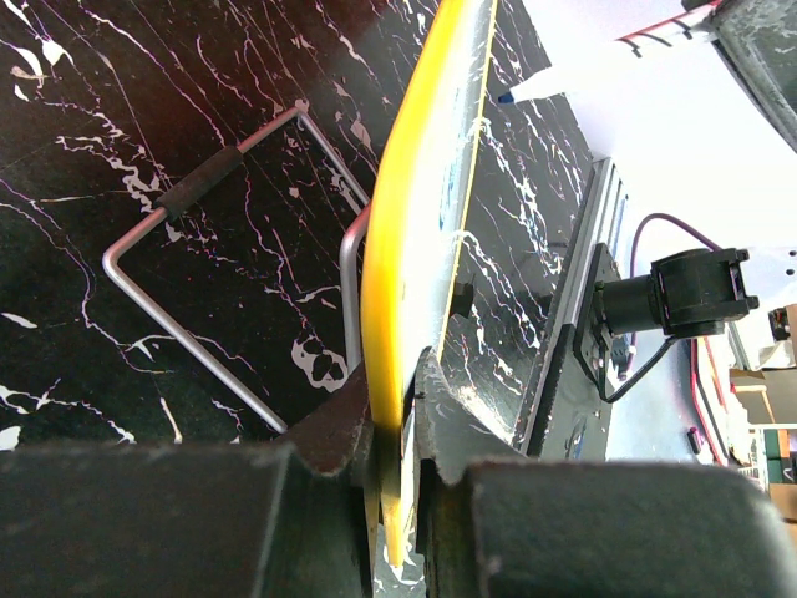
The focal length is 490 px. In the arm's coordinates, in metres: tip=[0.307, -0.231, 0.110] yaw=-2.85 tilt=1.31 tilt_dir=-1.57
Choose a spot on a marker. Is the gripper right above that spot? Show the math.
Marker: pixel (685, 30)
Spot straight below the gripper: (226, 395)
Error right in the picture: about 0.030 m
Error up in the picture: about 0.092 m
Picture right, in the arm's axes = (cos(yaw), sin(yaw)) = (cos(-2.85), sin(-2.85)) = (-0.958, -0.287)
Picture up, in the arm's axes = (-sin(yaw), cos(yaw)) = (0.287, -0.958)
Move = error right * picture right + error up * picture up = 0.030 * (-0.958, -0.287) + 0.092 * (0.287, -0.958) = (-0.002, -0.097) m
Goal = tip + move = (0.307, -0.231) + (-0.002, -0.097) = (0.305, -0.328) m
Length of the move = sqrt((-0.002)^2 + (-0.097)^2) = 0.097 m
Lined up (within 0.02 m)? 0.097 >= 0.02, so no
